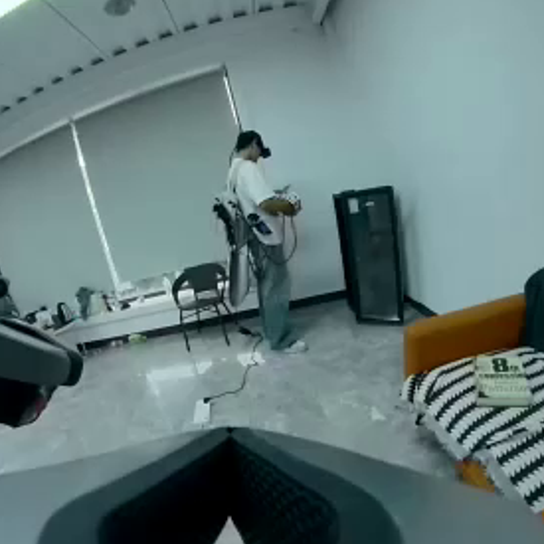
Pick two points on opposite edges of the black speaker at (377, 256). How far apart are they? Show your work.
Real size ≈ 46.5 cm
Edge pixels: (343, 261), (402, 253)
Size in pixels = sqrt((402 - 343)^2 + (261 - 253)^2) = 60 px
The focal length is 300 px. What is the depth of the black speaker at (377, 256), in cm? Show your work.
Depth = focal length * real size / size in pixels = 300 * 46.5 / 60 = 232.5 cm
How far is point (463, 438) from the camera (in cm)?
71.6
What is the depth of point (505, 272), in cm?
121.1
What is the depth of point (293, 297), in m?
3.071
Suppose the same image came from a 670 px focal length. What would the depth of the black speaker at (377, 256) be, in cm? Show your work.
Depth = focal length * real size / size in pixels = 670 * 46.5 / 60 = 519.2 cm
